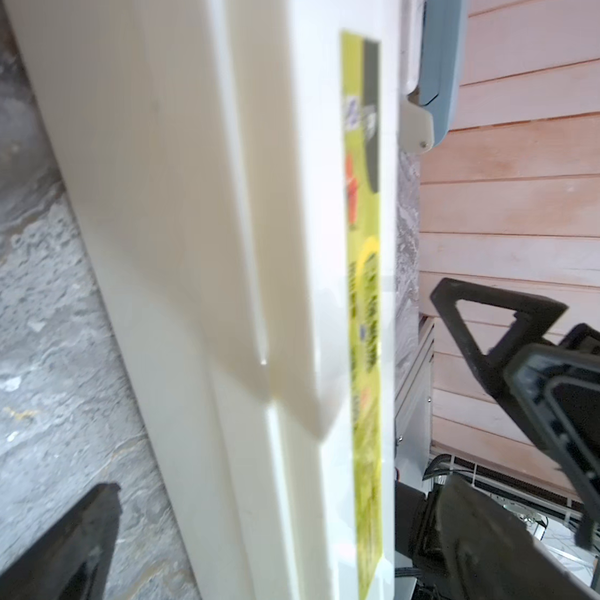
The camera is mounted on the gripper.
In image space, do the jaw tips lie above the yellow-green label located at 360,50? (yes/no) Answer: no
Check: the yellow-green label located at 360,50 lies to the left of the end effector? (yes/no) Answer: no
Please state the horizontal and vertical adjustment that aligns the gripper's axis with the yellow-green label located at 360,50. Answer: right 0.019 meters, up 0.096 meters
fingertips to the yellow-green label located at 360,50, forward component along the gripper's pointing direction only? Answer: 0.035 meters
